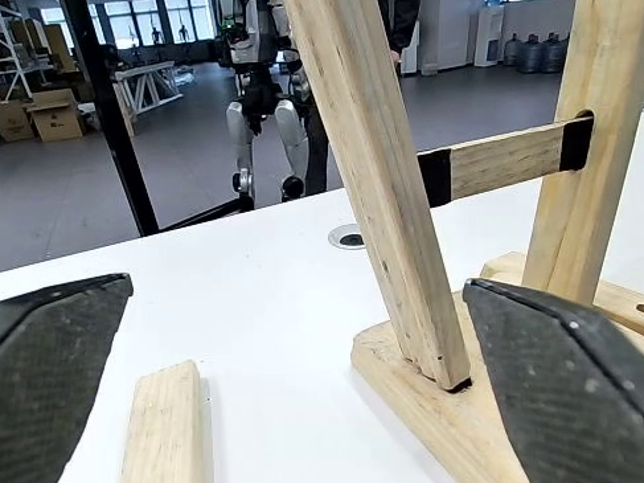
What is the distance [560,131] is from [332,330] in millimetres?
187

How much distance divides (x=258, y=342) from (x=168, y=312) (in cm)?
9.5

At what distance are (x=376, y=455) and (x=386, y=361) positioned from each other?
0.051 metres

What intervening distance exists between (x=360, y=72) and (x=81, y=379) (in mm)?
132

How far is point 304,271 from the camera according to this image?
37.7 cm

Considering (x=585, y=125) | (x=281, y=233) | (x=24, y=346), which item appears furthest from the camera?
(x=281, y=233)

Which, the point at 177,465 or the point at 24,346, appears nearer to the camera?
the point at 24,346

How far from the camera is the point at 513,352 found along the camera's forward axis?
75 millimetres

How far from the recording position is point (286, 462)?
205mm

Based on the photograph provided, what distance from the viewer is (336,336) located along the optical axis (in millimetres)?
291

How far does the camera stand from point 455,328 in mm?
197

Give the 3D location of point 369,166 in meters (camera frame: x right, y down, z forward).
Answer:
(0.019, -0.030, 0.165)

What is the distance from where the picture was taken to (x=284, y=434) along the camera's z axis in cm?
22.0

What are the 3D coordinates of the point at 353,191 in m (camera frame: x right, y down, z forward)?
(0.014, -0.023, 0.187)

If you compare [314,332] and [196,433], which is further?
[314,332]

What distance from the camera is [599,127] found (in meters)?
0.219

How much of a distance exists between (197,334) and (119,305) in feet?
0.752

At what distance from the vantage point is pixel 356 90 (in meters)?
0.153

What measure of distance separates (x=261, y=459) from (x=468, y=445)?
106 millimetres

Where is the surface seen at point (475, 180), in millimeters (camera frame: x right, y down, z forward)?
(74, -29, 200)

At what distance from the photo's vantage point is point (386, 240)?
0.603 feet

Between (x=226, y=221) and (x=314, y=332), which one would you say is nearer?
(x=314, y=332)

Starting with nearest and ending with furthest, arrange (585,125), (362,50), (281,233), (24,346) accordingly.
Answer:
(24,346)
(362,50)
(585,125)
(281,233)
